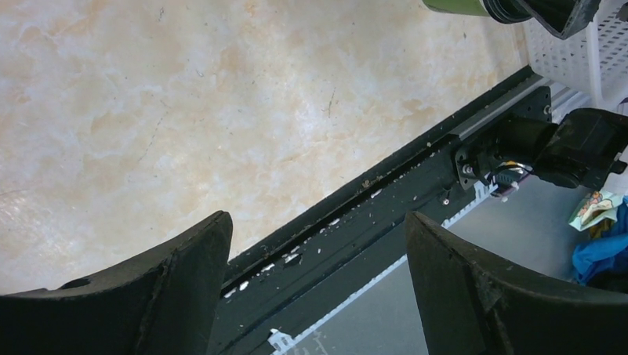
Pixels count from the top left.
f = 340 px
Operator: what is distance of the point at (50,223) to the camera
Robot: 274 millimetres
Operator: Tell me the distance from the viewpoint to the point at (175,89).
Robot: 284 millimetres
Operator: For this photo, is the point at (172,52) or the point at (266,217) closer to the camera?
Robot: The point at (172,52)
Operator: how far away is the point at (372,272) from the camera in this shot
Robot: 455 millimetres
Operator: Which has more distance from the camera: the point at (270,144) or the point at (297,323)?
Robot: The point at (297,323)
